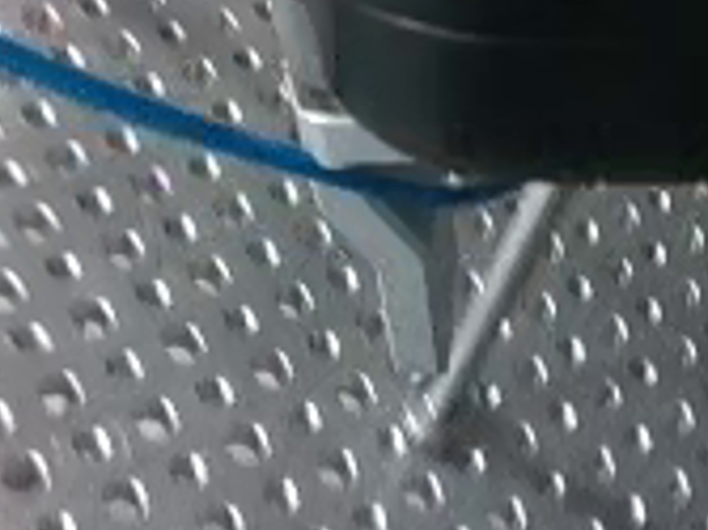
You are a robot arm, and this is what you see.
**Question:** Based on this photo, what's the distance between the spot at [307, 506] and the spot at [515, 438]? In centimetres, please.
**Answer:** I get 5.4 centimetres.

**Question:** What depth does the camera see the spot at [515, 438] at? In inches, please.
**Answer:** That's 12.1 inches.

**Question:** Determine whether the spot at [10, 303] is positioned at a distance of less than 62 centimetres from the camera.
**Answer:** Yes.

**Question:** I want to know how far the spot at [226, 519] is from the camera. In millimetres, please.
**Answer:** Maybe 281 millimetres.

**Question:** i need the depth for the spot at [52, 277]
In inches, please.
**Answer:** It's 12.0 inches away.

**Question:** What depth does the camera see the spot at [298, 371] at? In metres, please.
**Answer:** About 0.303 metres from the camera.

